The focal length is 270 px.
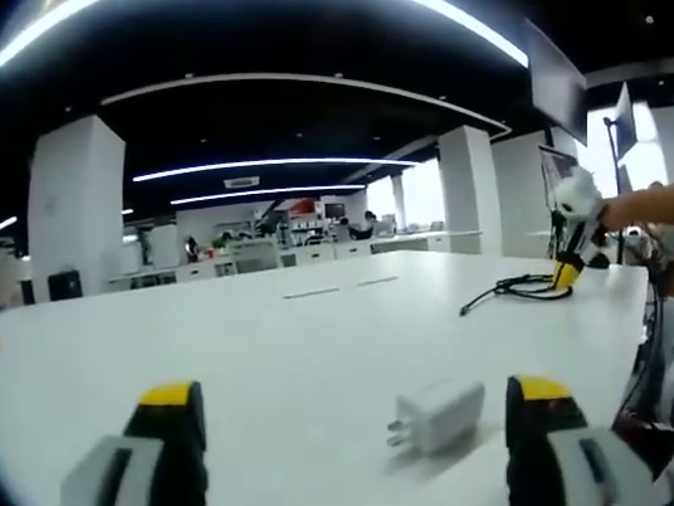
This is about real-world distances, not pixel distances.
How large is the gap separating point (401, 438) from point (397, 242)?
3.20 m

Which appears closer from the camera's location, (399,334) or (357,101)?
(399,334)

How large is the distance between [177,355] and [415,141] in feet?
18.38

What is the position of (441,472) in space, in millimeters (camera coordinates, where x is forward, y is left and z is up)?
(99, -56, -121)

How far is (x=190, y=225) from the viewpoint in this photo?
17.638ft

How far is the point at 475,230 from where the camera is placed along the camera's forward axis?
3924mm

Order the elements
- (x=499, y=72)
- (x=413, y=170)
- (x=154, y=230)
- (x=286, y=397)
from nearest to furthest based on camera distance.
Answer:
(x=286, y=397) → (x=154, y=230) → (x=499, y=72) → (x=413, y=170)

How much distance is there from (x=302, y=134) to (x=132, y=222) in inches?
176.95

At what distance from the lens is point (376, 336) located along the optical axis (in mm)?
319

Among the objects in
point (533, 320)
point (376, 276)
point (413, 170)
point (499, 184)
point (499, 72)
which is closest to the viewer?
point (533, 320)

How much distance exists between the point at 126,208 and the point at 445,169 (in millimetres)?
7136

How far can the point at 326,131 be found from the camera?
4.30m

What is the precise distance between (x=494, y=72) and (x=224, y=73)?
10.826 feet

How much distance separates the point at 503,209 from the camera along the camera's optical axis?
181.78 inches

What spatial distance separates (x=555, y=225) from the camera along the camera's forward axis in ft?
2.43

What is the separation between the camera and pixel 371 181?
6015 millimetres

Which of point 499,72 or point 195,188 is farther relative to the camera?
point 195,188

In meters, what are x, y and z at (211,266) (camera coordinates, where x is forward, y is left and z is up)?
(2.343, 1.202, -0.119)

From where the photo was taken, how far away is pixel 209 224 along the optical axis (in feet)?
18.10

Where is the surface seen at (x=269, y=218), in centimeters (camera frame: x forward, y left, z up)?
(602.1, 157.2, 80.8)

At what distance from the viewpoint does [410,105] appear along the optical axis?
355.5 centimetres

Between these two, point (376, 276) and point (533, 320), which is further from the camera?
point (376, 276)

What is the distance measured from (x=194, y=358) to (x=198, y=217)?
6.03 m
